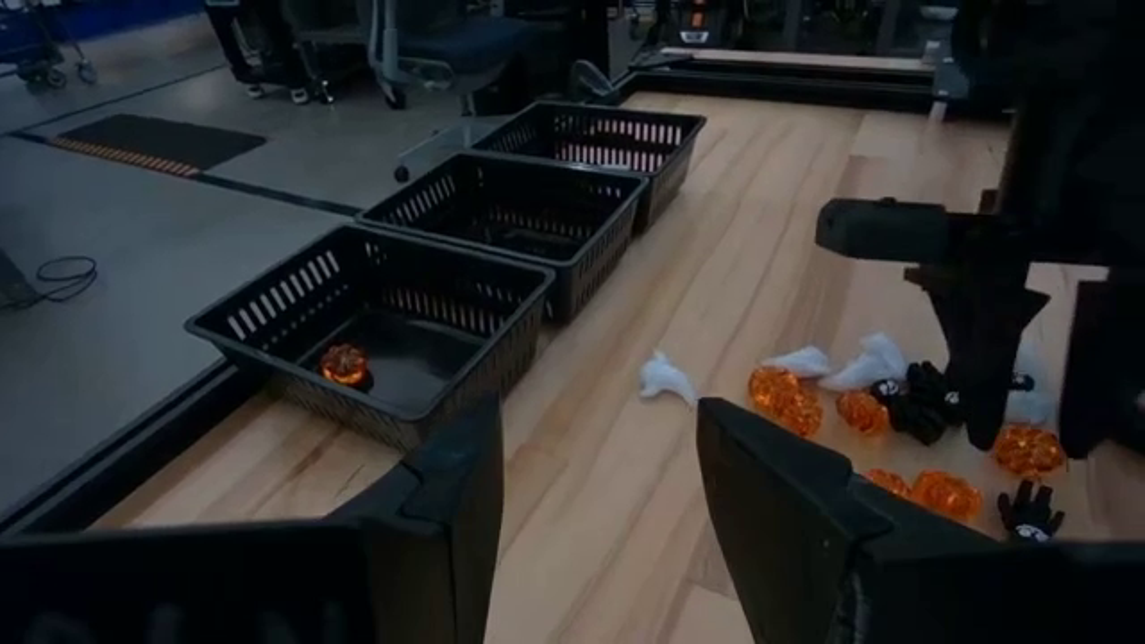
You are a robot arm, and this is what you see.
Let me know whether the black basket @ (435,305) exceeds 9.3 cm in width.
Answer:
yes
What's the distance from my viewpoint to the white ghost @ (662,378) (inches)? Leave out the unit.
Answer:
11.4
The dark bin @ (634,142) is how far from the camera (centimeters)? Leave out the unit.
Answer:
46.6
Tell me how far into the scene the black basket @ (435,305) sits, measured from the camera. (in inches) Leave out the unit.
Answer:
13.6
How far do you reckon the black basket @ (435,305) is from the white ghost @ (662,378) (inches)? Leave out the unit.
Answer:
5.7
